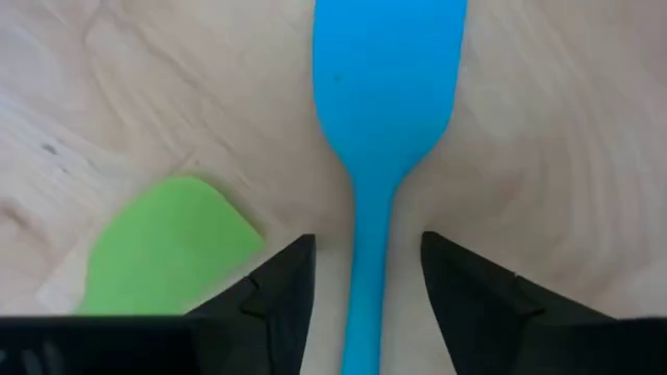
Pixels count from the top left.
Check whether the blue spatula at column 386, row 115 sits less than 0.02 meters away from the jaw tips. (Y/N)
N

